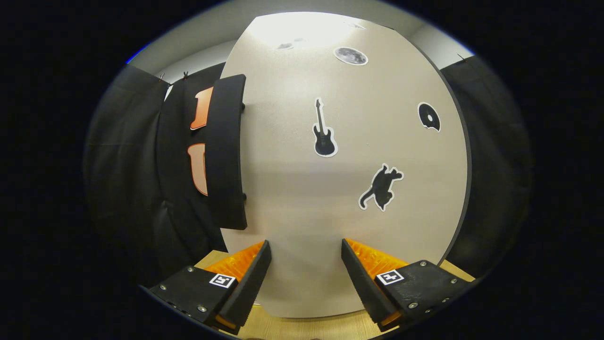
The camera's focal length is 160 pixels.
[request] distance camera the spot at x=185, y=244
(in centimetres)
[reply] The z-distance from the camera to the spot at x=185, y=244 is 70.4 cm.
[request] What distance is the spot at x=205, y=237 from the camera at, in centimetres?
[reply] Along the camera's viewing axis, the spot at x=205, y=237 is 86.2 cm out.
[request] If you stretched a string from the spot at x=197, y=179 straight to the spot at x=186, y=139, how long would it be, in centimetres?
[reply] The direct distance between the spot at x=197, y=179 and the spot at x=186, y=139 works out to 32.4 cm.
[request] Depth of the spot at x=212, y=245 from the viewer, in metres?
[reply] The spot at x=212, y=245 sits 0.864 m from the camera.
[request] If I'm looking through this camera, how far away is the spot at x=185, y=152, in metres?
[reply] Seen from the camera, the spot at x=185, y=152 lies at a depth of 0.783 m.
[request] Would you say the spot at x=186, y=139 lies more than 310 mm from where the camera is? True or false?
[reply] true
